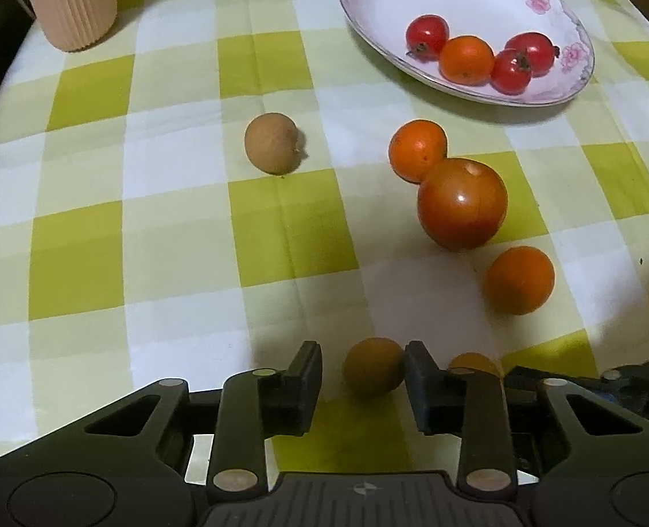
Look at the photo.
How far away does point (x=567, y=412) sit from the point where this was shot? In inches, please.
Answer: 3.0
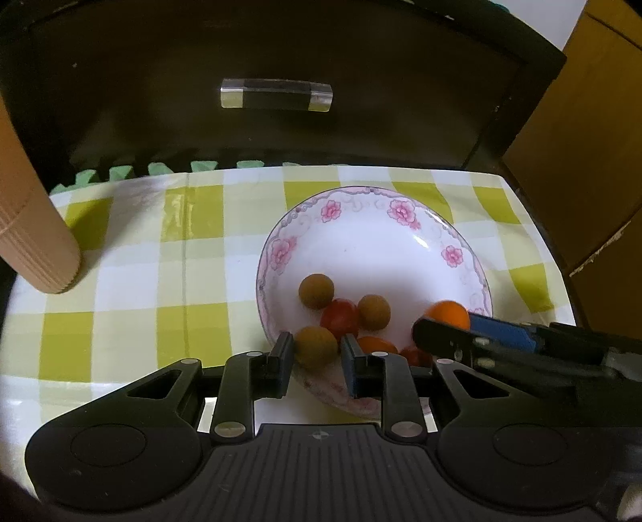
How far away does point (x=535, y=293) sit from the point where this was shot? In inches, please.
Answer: 10.5
